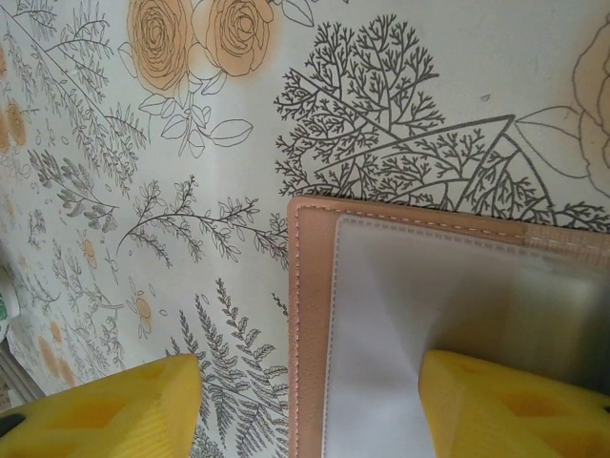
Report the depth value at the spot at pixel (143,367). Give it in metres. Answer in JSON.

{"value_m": 0.082}

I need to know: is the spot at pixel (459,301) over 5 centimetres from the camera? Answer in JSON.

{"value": true}

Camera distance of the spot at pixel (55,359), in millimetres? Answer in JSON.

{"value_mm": 323}

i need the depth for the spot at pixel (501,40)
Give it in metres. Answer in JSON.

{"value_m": 0.070}

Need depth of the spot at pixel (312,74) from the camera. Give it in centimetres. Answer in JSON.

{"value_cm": 9.7}

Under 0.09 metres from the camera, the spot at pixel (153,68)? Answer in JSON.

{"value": false}

